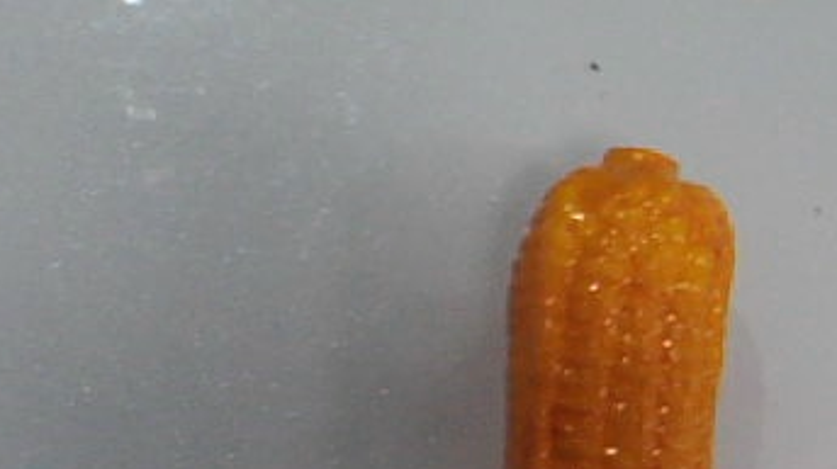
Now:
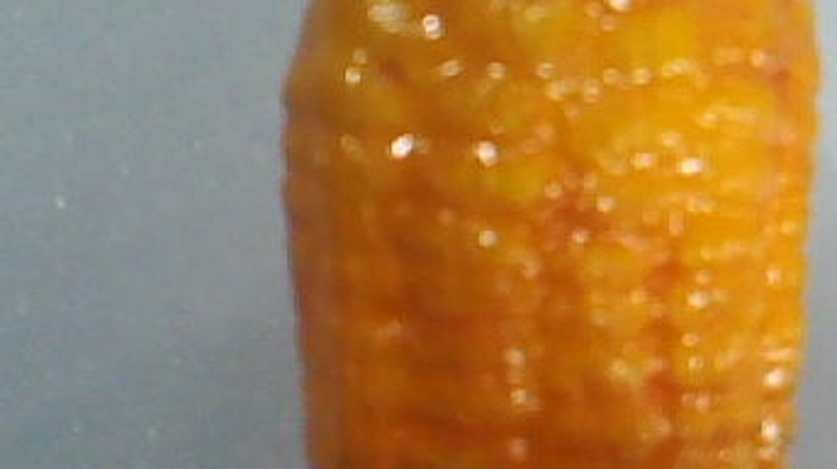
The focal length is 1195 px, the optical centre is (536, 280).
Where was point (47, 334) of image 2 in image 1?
[371, 356]
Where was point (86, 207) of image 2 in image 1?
[399, 300]
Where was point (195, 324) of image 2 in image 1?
[441, 360]
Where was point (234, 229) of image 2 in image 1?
[466, 318]
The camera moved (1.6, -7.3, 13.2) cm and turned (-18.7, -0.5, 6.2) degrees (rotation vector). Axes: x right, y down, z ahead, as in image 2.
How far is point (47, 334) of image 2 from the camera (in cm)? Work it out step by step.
Match in image 1: (371, 356)
Lens distortion: small
Corrected for the turn = (371, 356) rotated by (18.7, 0.5, -6.2) degrees = (365, -23)
Parallax in y = -23 − 334 = -357 px
Pixels from centre = -23 − 280 = -303 px
Depth = (focal length × move down − pixels from centre × move ahead) ÷ parallax = (1195 × (-7.3) − (-303) × 13.2) ÷ (-357) = (-8723.5 − (-3999.6)) ÷ (-357) = -4723.9 ÷ (-357) = 13.2 cm
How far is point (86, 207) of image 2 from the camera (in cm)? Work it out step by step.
Match in image 1: (399, 300)
Lens distortion: small
Corrected for the turn = (399, 300) rotated by (18.7, 0.5, -6.2) degrees = (385, -86)
Parallax in x = 385 − 86 = 299 px
Pixels from centre = 385 − 536 = -151 px
Depth = (focal length × move right − pixels from centre × move ahead) ÷ parallax = (1195 × 1.6 − (-151) × 13.2) ÷ 299 = (1912 − (-1993.2)) ÷ 299 = 3905.2 ÷ 299 = 13.1 cm
